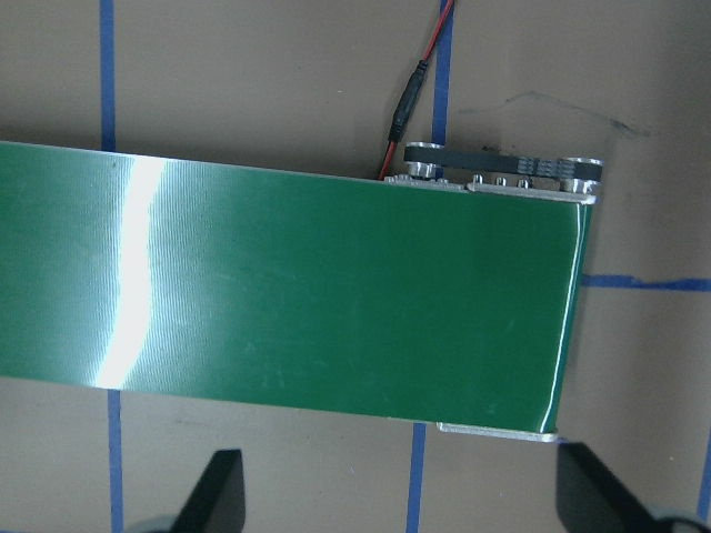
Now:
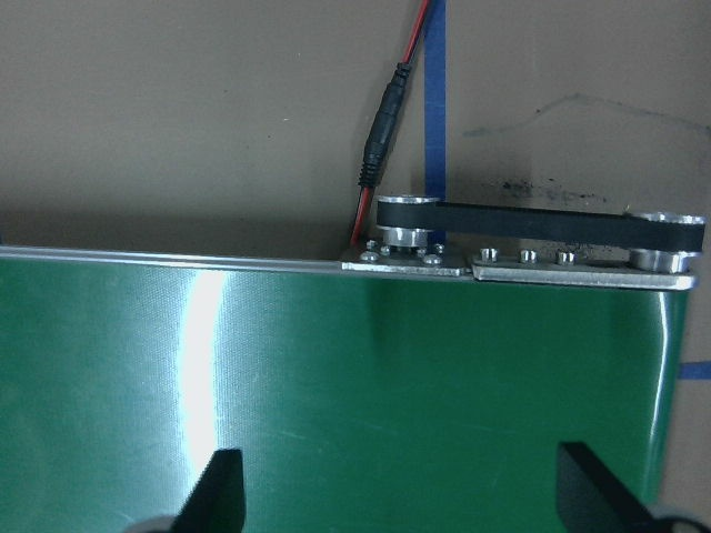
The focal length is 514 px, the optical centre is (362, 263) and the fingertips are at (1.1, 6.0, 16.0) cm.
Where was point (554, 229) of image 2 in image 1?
[517, 166]
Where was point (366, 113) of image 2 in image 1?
[395, 92]
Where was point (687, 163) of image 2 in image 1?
[597, 141]
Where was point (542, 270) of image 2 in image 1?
[510, 187]
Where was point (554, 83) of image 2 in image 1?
[518, 84]
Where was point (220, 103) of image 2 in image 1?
[294, 76]
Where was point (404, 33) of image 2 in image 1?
[425, 41]
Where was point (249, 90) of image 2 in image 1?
[315, 69]
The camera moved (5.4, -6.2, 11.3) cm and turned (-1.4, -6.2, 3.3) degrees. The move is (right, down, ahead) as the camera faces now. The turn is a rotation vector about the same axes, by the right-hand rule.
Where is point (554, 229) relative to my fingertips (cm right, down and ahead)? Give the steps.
Same point in image 1: (517, 166)
Lens distortion: small
With the camera's turn undone = (517, 166) rotated by (1.4, 6.2, -3.3) degrees = (574, 138)
Parallax in y = 138 − 229 = -91 px
Pixels from centre = 138 − 263 = -125 px
Depth = (focal length × move down − pixels from centre × move ahead) / parallax = (514 × (-6.2) − (-125) × 11.3) / (-91) = (-3186.8 − (-1412.5)) / (-91) = -1774.3 / (-91) = 19.5 cm
Right of the camera = (x − centre x) × depth / focal length = (554 − 362) × 19.5 / 514 = 7.3 cm
Down from the camera = (y − centre y) × depth / focal length = (229 − 263) × 19.5 / 514 = -1.3 cm
Offset = (right, down, depth) − fingertips = (7.3, -1.3, 19.5) − (1.1, 6.0, 16.0) = (6.2, -7.3, 3.5) cm
Between the fingers? no
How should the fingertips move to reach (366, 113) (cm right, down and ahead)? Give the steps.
Same point in image 1: (395, 92)
Lens distortion: small
With the camera's turn undone = (395, 92) rotated by (1.4, 6.2, -3.3) degrees = (441, 73)
Parallax in x = 441 − 366 = 75 px
Pixels from centre = 441 − 362 = 79 px
Depth = (focal length × move right − pixels from centre × move ahead) / parallax = (514 × 5.4 − 79 × 11.3) / 75 = (2775.6 − 892.7) / 75 = 1882.9 / 75 = 25.1 cm
Right of the camera = (x − centre x) × depth / focal length = (366 − 362) × 25.1 / 514 = 0.2 cm
Down from the camera = (y − centre y) × depth / focal length = (113 − 263) × 25.1 / 514 = -7.3 cm
Offset = (right, down, depth) − fingertips = (0.2, -7.3, 25.1) − (1.1, 6.0, 16.0) = (-0.9, -13.3, 9.1) cm
Between the fingers? no
